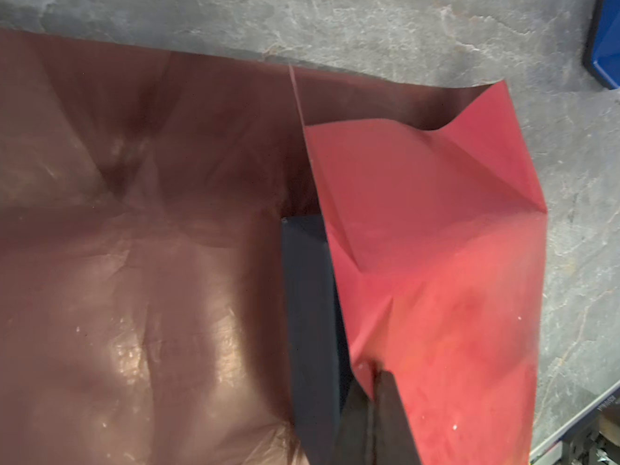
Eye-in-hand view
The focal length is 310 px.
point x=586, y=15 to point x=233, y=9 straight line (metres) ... 0.325
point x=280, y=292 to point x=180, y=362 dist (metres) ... 0.058
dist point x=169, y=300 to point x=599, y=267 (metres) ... 0.438
